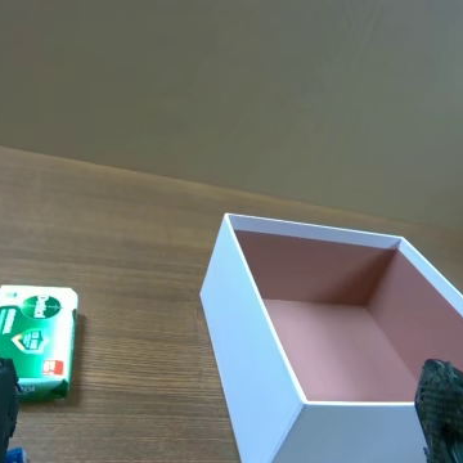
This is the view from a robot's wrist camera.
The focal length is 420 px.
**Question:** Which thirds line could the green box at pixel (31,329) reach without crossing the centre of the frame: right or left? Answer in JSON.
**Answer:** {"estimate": "left"}

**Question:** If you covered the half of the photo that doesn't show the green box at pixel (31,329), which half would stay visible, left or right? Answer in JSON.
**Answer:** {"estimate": "left"}

